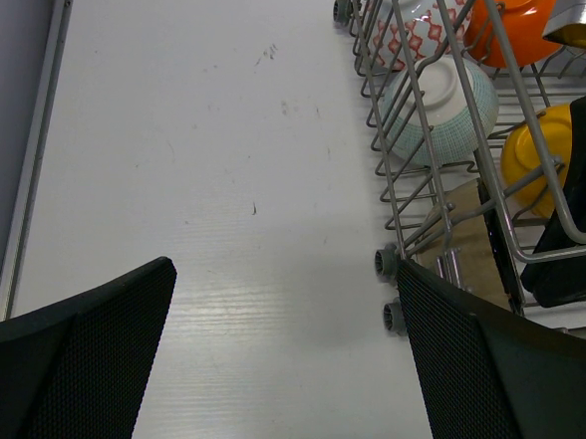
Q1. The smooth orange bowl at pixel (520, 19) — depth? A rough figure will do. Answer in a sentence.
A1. Its depth is about 39 cm.

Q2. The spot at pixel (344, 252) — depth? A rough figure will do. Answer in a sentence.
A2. Its depth is about 40 cm.

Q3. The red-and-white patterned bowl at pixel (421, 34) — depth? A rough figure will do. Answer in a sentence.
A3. Its depth is about 38 cm.

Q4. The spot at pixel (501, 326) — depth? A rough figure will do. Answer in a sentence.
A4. Its depth is about 8 cm.

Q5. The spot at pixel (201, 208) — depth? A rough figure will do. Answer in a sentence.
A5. Its depth is about 41 cm.

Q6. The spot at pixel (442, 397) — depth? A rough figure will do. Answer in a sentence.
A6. Its depth is about 10 cm.

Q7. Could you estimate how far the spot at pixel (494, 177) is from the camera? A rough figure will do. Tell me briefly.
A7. Roughly 21 cm.

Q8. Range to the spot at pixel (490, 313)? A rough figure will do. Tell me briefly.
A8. Estimated at 9 cm.

